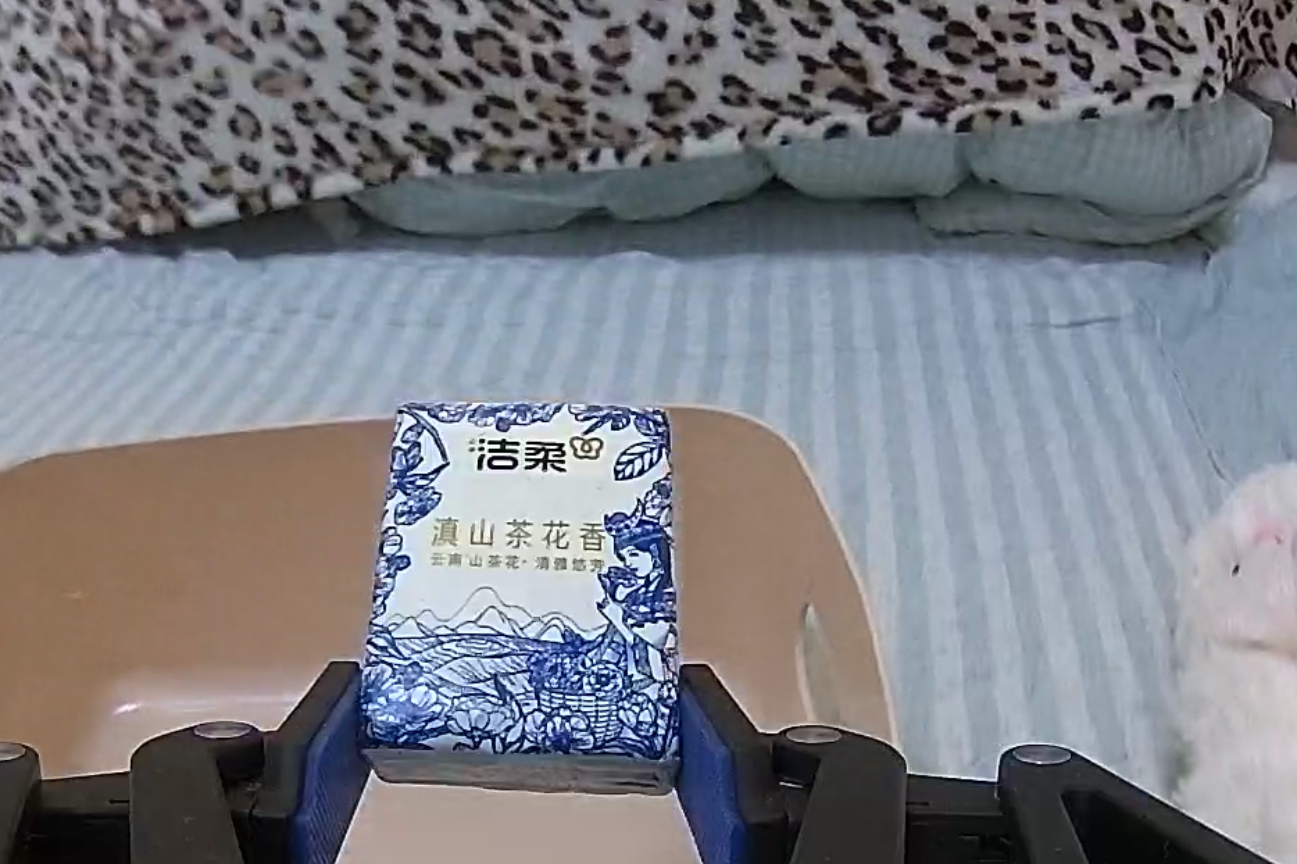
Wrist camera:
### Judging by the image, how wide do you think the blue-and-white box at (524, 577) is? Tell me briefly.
The blue-and-white box at (524, 577) is approximately 39 mm in width.

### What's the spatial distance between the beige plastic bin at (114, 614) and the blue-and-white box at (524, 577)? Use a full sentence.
As the crow flies, the beige plastic bin at (114, 614) to the blue-and-white box at (524, 577) is 300 mm.

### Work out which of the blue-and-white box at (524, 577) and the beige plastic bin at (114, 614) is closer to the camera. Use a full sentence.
Looking at the blue-and-white box at (524, 577) and the beige plastic bin at (114, 614), the camera sits closer to the blue-and-white box.

